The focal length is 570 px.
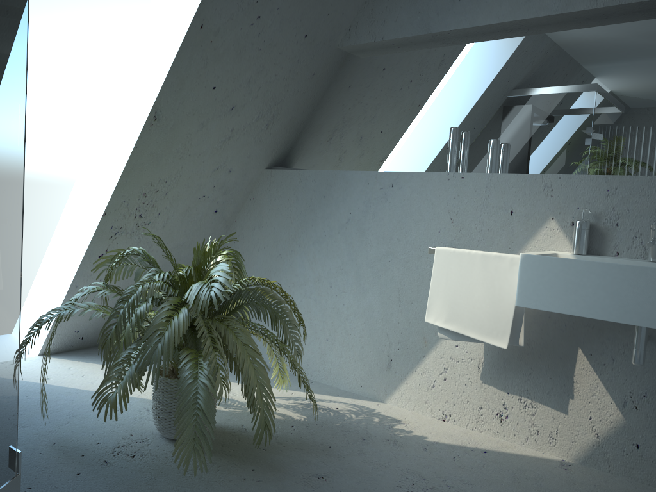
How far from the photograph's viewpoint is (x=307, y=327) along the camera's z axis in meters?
3.35

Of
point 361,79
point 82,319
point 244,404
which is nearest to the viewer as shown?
point 244,404

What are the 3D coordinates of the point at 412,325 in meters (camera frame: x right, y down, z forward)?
(0.44, 0.41, 2.91)

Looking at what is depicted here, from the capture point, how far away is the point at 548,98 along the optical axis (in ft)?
8.51

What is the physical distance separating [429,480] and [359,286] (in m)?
1.17

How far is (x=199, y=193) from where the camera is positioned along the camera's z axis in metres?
3.34

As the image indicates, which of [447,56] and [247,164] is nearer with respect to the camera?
[447,56]

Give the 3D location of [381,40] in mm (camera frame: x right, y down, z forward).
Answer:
(283, -1085, 3002)

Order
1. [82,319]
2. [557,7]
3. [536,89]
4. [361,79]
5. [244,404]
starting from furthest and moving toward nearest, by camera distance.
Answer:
[82,319] → [361,79] → [244,404] → [536,89] → [557,7]

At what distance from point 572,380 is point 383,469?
90 cm

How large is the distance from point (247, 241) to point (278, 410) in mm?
1227

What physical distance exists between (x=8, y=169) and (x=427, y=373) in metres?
2.24

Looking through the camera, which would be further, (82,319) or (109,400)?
(82,319)

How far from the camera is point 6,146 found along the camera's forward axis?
42.8 inches

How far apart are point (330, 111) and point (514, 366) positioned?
69.5 inches

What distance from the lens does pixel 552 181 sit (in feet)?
8.11

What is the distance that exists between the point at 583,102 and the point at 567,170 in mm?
298

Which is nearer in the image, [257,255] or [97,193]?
[97,193]

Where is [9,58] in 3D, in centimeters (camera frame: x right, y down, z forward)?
(-60, -36, 108)

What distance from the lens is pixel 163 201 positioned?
126 inches

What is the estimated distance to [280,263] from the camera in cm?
348

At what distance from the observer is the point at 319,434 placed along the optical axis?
2556 mm

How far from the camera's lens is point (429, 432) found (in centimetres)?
266
